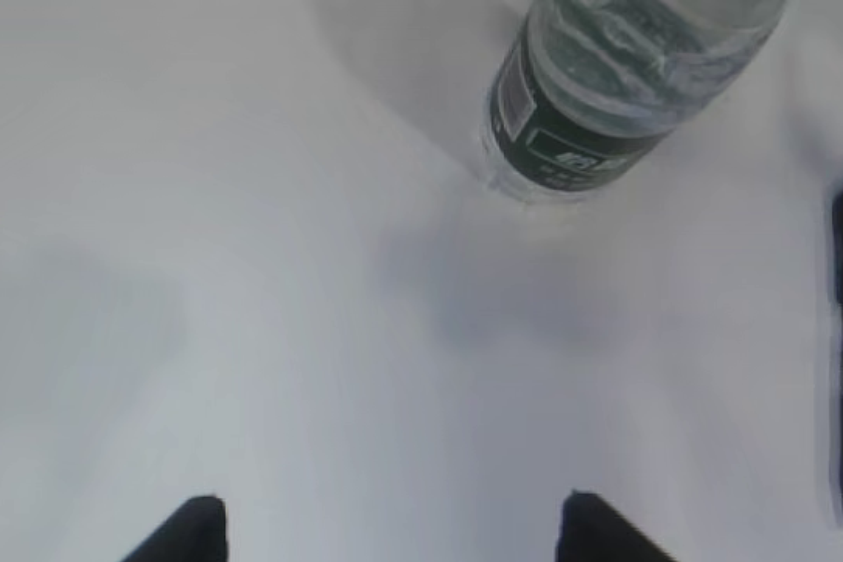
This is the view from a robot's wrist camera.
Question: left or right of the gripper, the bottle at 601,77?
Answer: Right.

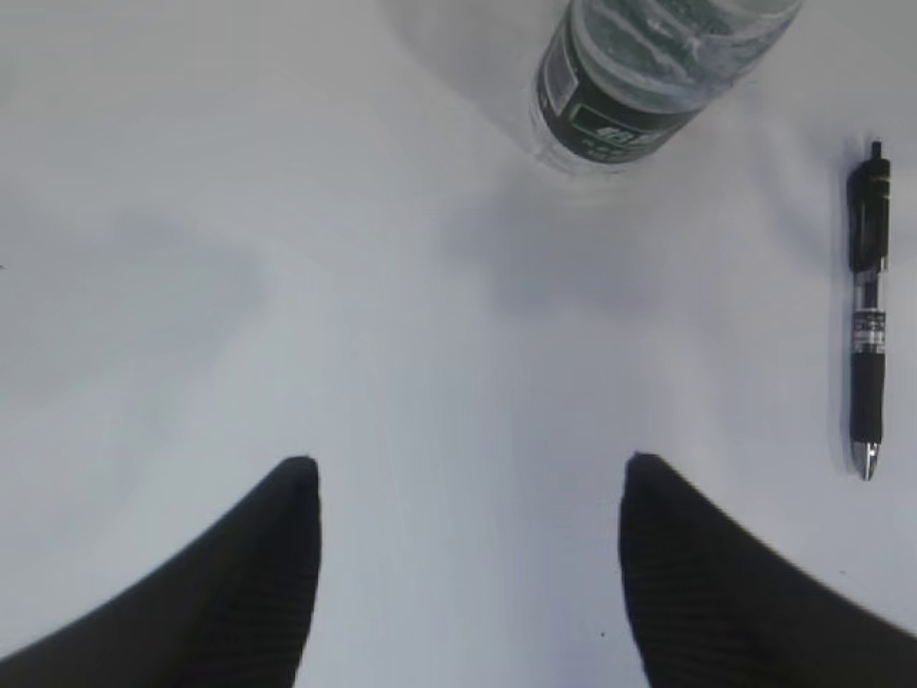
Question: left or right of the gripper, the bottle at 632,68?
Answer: Right.

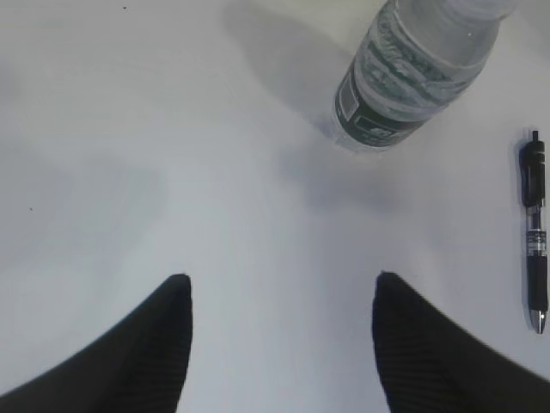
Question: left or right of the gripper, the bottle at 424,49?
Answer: Right.

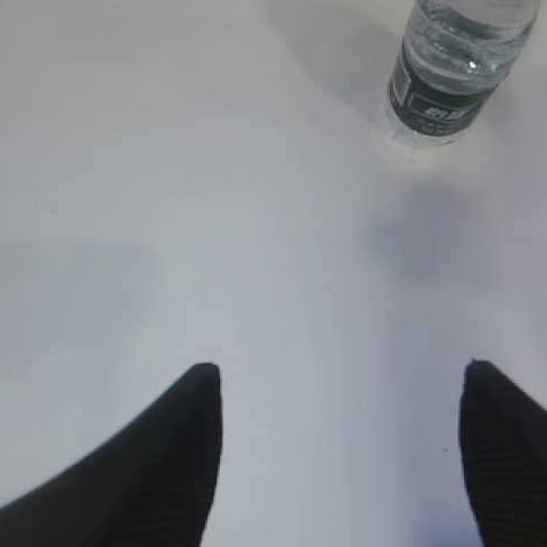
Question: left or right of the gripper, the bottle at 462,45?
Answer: Right.

